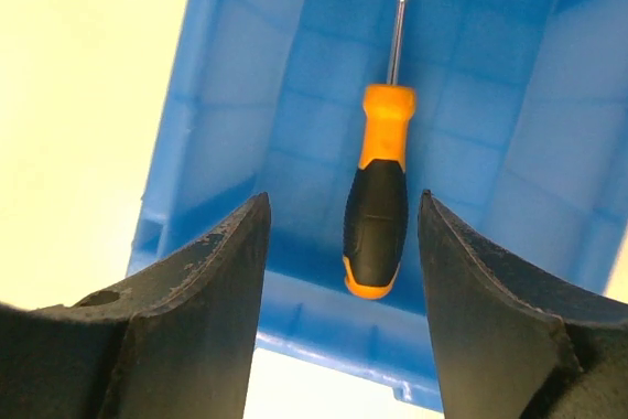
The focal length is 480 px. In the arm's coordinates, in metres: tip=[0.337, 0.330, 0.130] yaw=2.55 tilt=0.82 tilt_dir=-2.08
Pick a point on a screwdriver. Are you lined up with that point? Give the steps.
Screwdriver: at (388, 126)
Spot straight below the gripper: (360, 177)
Gap right in the picture ≈ 0.014 m
Gap up in the picture ≈ 0.025 m
Picture right, in the arm's axes = (cos(yaw), sin(yaw)) = (cos(2.55), sin(2.55)) = (-0.830, 0.558)
Picture up, in the arm's axes = (-sin(yaw), cos(yaw)) = (-0.558, -0.830)
Move = gap right × picture right + gap up × picture up = 0.014 × (-0.830, 0.558) + 0.025 × (-0.558, -0.830) = (-0.026, -0.013) m
Goal = tip + move = (0.337, 0.330) + (-0.026, -0.013) = (0.311, 0.317) m
Distance to move = √((-0.026)² + (-0.013)²) = 0.029 m
Lined up (within 0.02 m)? 0.029 ≥ 0.02, so no
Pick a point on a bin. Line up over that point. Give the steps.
Bin: at (229, 78)
Spot straight below the gripper: (360, 177)
Gap right in the picture ≈ -0.044 m
Gap up in the picture ≈ 0.043 m
Picture right, in the arm's axes = (cos(yaw), sin(yaw)) = (cos(2.55), sin(2.55)) = (-0.830, 0.558)
Picture up, in the arm's axes = (-sin(yaw), cos(yaw)) = (-0.558, -0.830)
Move = gap right × picture right + gap up × picture up = -0.044 × (-0.830, 0.558) + 0.043 × (-0.558, -0.830) = (0.013, -0.060) m
Goal = tip + move = (0.337, 0.330) + (0.013, -0.060) = (0.350, 0.270) m
Distance to move = √(0.013² + (-0.060)²) = 0.061 m
Lined up already (within 0.02 m)? 0.061 ≥ 0.02, so no
